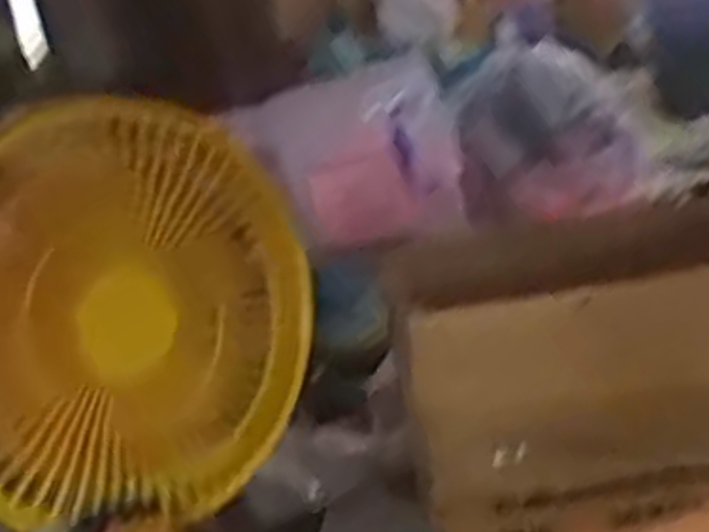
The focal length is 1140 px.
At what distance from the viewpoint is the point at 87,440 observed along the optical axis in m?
0.534

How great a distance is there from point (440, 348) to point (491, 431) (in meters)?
0.055

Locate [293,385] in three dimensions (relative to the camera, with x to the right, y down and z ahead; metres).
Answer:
(-0.034, 0.067, 0.643)

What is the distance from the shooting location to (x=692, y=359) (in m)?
0.615

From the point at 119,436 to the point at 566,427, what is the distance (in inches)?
9.52

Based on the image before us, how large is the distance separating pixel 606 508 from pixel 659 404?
0.066 metres

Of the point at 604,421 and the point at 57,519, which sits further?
the point at 604,421

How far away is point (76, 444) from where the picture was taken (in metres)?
0.534

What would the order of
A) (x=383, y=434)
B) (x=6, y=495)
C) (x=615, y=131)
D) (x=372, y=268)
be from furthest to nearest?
(x=615, y=131) → (x=372, y=268) → (x=383, y=434) → (x=6, y=495)

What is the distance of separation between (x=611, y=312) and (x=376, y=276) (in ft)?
3.140

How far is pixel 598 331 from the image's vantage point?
0.610 m

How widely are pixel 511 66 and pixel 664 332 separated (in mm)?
1574

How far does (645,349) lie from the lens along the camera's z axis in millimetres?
614

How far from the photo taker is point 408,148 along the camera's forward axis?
200.3cm

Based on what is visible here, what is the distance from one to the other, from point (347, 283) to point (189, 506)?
0.968 metres

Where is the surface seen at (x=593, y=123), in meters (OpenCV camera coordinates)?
(0.442, -0.264, 2.091)

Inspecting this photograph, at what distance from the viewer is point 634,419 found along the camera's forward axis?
0.625 metres

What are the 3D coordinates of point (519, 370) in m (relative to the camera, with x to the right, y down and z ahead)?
(0.090, 0.057, 0.613)

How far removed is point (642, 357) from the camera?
61.6 centimetres

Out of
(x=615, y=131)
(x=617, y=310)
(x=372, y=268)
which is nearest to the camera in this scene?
(x=617, y=310)

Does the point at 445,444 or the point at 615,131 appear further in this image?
the point at 615,131

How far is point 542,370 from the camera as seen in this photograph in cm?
61.5

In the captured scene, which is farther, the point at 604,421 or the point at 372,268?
the point at 372,268
